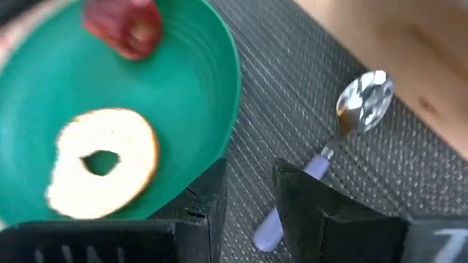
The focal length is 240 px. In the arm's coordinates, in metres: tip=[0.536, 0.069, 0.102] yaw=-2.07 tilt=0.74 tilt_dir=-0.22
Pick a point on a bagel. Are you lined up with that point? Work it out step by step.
Bagel: pixel (102, 172)
Spot straight below the gripper: (275, 190)
Gap right in the image ≈ -0.164 m
Gap up in the image ≈ 0.020 m
Image right, in the arm's axes = (cos(yaw), sin(yaw)) = (cos(-2.07), sin(-2.07)) = (-0.479, -0.878)
Image up, in the arm's axes = (-sin(yaw), cos(yaw)) = (0.878, -0.479)
Move = gap right · image right + gap up · image up = -0.164 · (-0.479, -0.878) + 0.020 · (0.878, -0.479) = (0.096, 0.134) m
New position = tip + move = (0.536, 0.069) + (0.096, 0.134) = (0.632, 0.203) m
Distance to move = √(0.096² + 0.134²) = 0.165 m
Lined up (within 0.02 m)? 0.165 ≥ 0.02, so no
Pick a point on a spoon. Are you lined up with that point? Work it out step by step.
Spoon: pixel (342, 133)
Spot straight below the gripper: (275, 190)
Gap right in the image ≈ 0.058 m
Gap up in the image ≈ 0.045 m
Image right, in the arm's axes = (cos(yaw), sin(yaw)) = (cos(-2.07), sin(-2.07)) = (-0.479, -0.878)
Image up, in the arm's axes = (-sin(yaw), cos(yaw)) = (0.878, -0.479)
Move = gap right · image right + gap up · image up = 0.058 · (-0.479, -0.878) + 0.045 · (0.878, -0.479) = (0.012, -0.072) m
New position = tip + move = (0.536, 0.069) + (0.012, -0.072) = (0.548, -0.003) m
Distance to move = √(0.012² + (-0.072)²) = 0.073 m
Lined up (within 0.02 m)? 0.073 ≥ 0.02, so no
